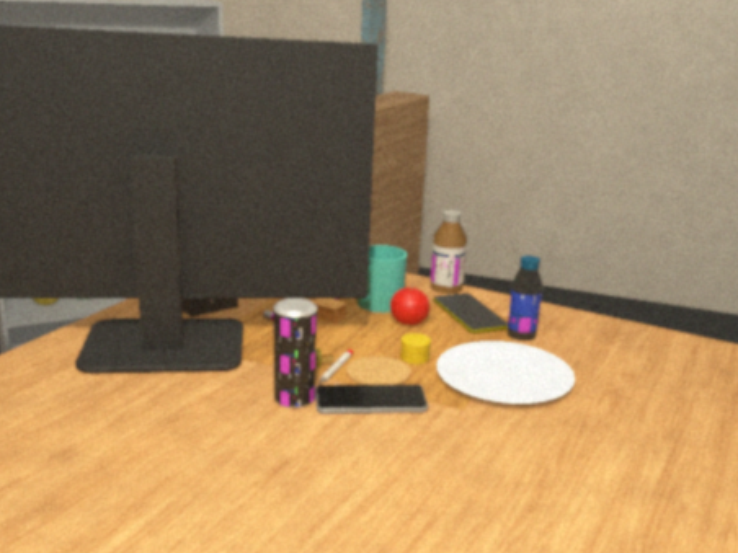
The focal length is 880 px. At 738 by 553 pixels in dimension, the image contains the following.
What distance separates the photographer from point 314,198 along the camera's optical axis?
1.220 meters

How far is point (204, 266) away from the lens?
1.238 m

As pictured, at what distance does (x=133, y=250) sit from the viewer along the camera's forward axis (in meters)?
1.219

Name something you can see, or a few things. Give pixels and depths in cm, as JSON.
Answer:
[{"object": "mug", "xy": [384, 278], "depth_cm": 141.0}, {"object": "cylinder", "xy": [415, 348], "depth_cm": 124.4}, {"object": "coaster", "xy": [377, 371], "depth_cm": 122.0}, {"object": "bottle", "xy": [524, 300], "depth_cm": 132.3}]

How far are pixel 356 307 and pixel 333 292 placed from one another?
0.592 feet

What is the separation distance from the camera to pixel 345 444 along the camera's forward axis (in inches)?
41.04

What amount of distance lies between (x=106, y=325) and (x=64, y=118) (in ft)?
1.053

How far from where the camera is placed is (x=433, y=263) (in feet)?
4.995

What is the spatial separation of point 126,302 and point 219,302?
0.153 m

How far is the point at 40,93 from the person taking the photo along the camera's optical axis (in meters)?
1.136

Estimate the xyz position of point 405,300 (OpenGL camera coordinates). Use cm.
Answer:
(5.7, -3.8, -135.4)

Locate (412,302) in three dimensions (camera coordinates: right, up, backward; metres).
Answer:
(0.067, -0.041, -1.352)

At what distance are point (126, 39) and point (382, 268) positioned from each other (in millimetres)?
512

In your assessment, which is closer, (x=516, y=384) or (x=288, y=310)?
(x=288, y=310)

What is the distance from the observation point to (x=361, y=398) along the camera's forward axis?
113.3 centimetres

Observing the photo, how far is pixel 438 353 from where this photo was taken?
1.293 metres

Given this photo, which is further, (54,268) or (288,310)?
(54,268)
